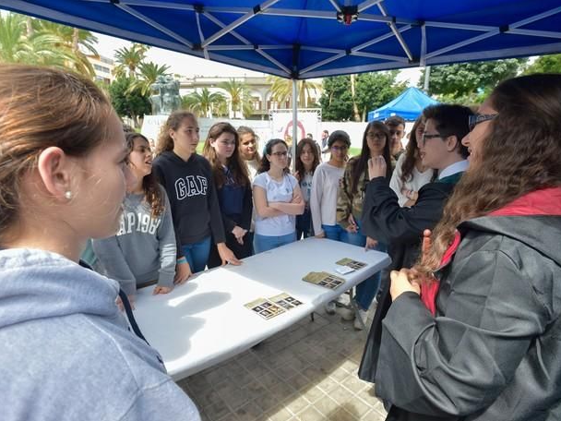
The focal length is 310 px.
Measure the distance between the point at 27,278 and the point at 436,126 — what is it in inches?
70.4

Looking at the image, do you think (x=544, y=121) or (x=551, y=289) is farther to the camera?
(x=544, y=121)

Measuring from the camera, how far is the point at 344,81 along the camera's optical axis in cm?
3739

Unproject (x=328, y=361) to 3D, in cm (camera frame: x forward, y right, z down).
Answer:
(263, 40, 127)

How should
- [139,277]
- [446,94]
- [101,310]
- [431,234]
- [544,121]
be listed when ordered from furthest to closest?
[446,94], [139,277], [431,234], [544,121], [101,310]

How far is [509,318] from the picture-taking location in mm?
752

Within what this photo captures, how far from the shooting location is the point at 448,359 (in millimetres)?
850

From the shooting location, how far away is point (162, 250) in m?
2.11

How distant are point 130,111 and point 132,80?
10.9 ft

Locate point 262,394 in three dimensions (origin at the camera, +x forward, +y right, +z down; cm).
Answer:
(229, -13, 135)

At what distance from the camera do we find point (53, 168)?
57 cm

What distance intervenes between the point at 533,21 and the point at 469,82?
79.6ft

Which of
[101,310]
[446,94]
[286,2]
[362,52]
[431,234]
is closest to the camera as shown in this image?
[101,310]

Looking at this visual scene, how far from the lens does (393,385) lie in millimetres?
1042

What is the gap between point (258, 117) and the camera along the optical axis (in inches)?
2232

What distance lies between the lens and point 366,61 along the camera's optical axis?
13.1 feet

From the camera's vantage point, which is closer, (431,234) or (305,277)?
(431,234)

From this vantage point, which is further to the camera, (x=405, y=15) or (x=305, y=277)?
(x=405, y=15)

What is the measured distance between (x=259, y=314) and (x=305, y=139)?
282 cm

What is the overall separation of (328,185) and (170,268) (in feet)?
6.21

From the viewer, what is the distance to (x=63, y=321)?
19.5 inches

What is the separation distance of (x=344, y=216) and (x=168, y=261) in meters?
1.85

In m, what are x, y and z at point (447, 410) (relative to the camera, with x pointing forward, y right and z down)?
(0.84, 0.45, 0.54)
